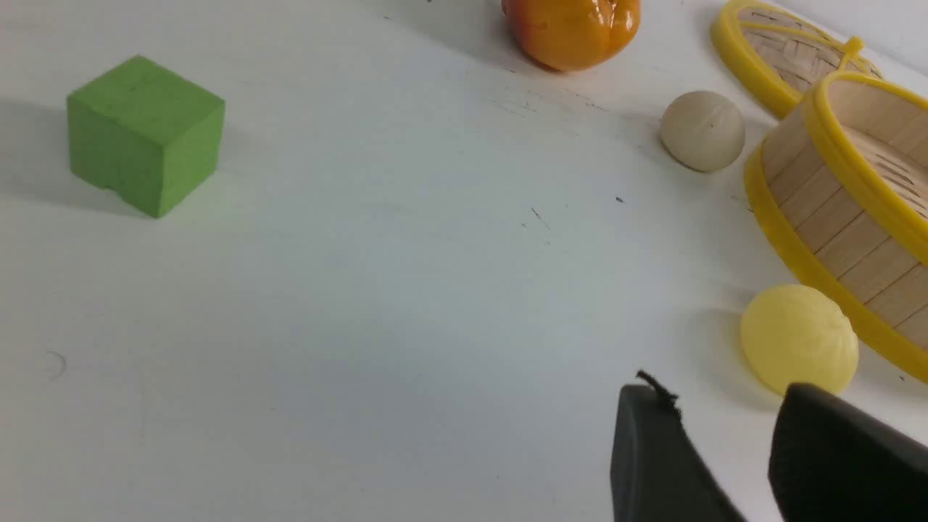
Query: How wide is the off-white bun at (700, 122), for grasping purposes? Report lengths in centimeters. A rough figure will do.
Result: Approx. 5 cm
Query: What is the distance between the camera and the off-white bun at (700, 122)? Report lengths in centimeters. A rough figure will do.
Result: Approx. 38 cm
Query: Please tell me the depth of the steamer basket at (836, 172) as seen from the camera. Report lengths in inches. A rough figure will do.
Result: Approx. 14 in
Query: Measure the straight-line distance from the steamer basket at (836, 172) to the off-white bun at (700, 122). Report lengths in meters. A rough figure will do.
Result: Approx. 0.08 m
